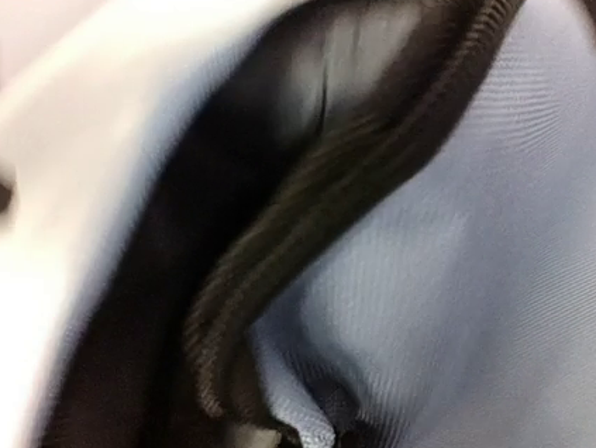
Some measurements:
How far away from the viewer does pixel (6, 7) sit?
30.9 centimeters
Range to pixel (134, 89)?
30.7 centimeters
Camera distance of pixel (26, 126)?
32.5 centimeters
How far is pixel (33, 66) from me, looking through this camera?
35.3 centimeters
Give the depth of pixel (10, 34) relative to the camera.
32.4 centimeters
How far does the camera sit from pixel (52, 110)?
32.4 centimeters
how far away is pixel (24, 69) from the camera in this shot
34.8 centimeters
